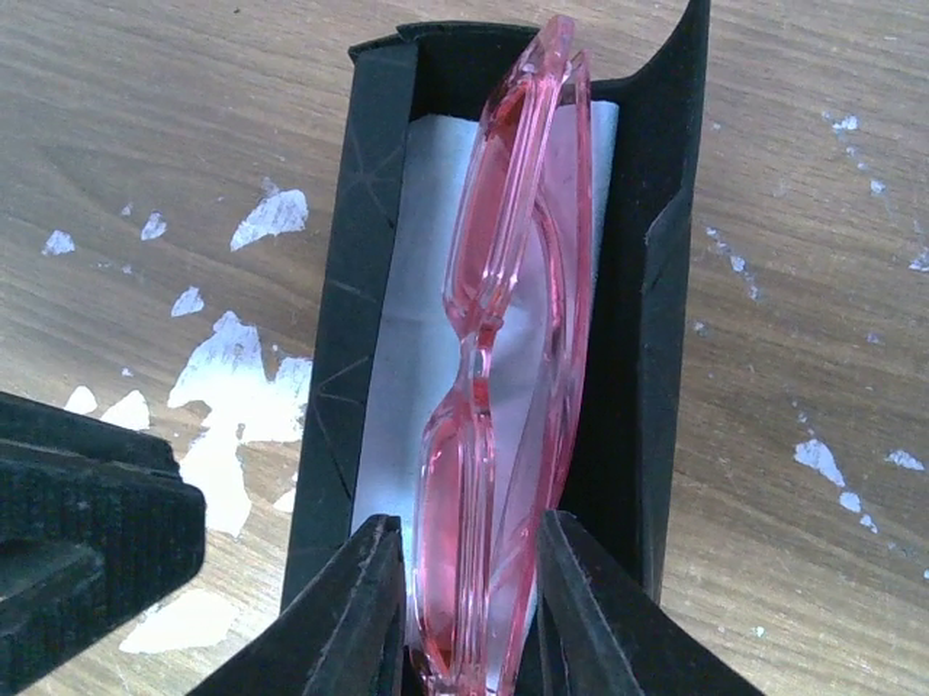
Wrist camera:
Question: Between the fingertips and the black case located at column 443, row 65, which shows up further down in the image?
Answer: the fingertips

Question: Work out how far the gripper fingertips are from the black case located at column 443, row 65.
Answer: about 0.11 meters

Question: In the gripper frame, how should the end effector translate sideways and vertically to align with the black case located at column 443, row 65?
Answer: 0.01 meters left and 0.07 meters up

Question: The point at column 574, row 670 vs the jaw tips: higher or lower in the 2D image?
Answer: lower

